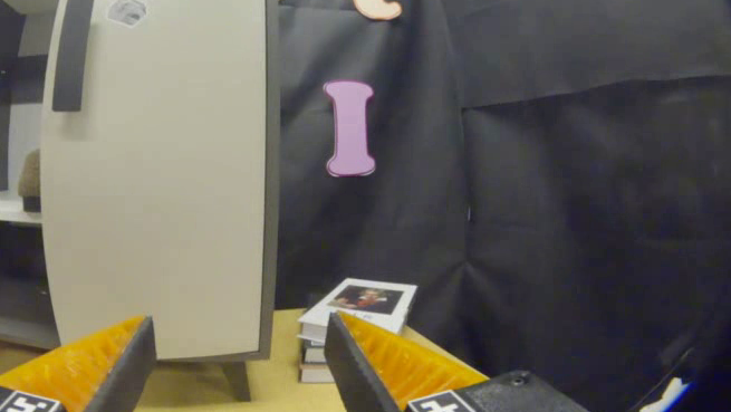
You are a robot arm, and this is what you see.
Need depth of the surface at 219,344 from the camera. Reply in plain English.
Relative to the camera, the surface at 219,344 sits at a depth of 38 cm.
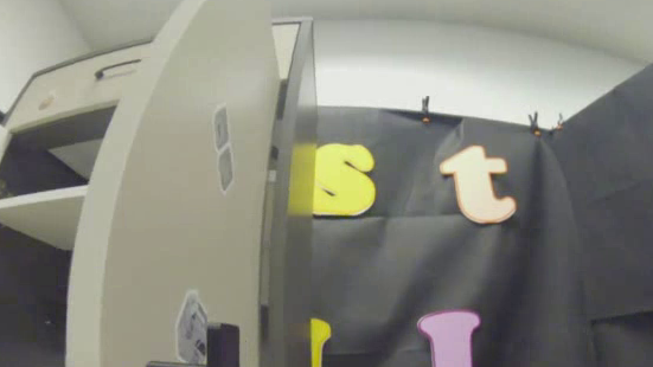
Need depth of the surface at 447,49 from the camera. Reply in plain English.
Relative to the camera, the surface at 447,49 sits at a depth of 155 cm.
